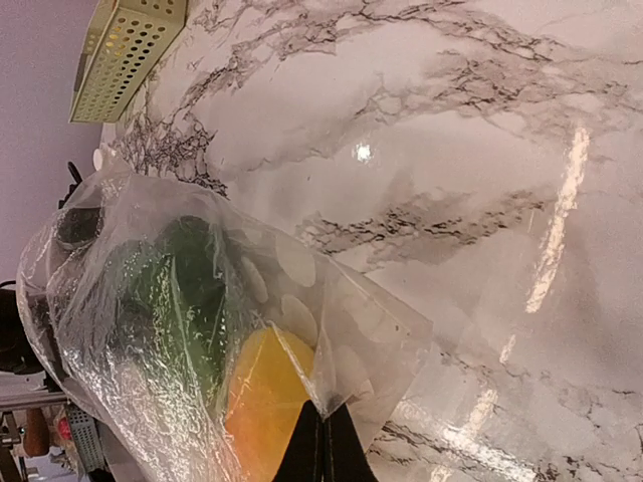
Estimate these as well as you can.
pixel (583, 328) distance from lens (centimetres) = 8.9
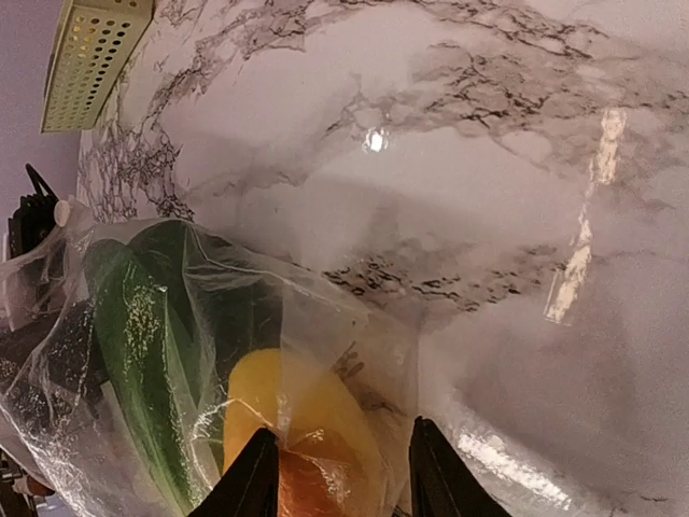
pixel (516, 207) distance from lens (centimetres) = 8.9
